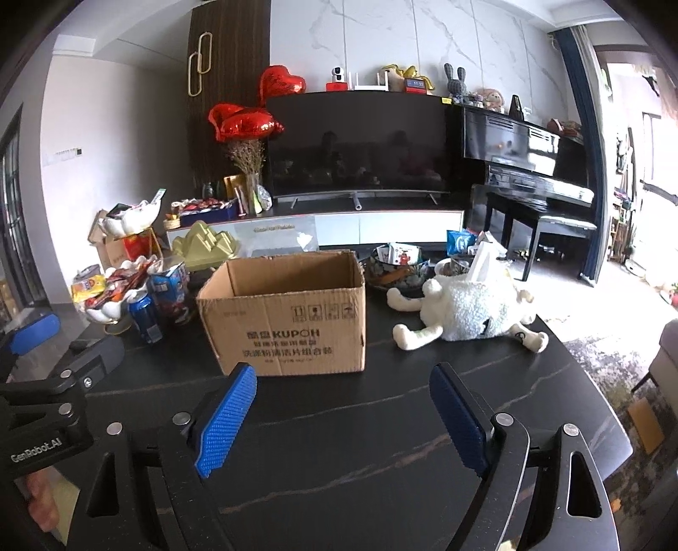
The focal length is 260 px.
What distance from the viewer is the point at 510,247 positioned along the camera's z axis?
1.68 meters

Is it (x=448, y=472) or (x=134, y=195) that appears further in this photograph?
(x=134, y=195)

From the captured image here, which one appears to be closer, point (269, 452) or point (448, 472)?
point (448, 472)

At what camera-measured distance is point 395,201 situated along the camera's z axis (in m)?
1.61

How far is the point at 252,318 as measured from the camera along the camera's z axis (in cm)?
33.4

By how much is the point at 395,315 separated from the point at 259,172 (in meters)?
1.46

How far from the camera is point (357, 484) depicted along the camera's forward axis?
0.24 meters

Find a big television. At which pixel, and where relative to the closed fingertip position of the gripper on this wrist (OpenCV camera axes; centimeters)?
[360, 143], offset (11.4, -99.6, 137.2)

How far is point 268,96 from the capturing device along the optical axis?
50.61 inches

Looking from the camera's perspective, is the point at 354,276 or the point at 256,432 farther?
the point at 354,276

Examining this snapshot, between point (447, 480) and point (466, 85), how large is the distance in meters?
2.19

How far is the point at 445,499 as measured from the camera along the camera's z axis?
0.697 feet

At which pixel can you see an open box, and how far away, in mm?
[288, 321], 340 mm

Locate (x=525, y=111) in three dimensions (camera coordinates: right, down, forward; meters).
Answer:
(1.397, -1.381, 1.266)

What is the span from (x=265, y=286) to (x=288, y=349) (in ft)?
0.51

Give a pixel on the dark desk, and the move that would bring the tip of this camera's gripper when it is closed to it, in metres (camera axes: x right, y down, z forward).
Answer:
[381,424], offset (0.051, 0.143, 0.190)

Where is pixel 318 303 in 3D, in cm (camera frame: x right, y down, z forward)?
(-3.1, 1.5, 32.9)

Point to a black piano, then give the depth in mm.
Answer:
(529, 161), 1403 mm

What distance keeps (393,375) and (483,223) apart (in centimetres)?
198.9

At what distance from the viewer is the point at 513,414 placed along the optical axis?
297 millimetres

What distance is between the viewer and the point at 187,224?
1.43m
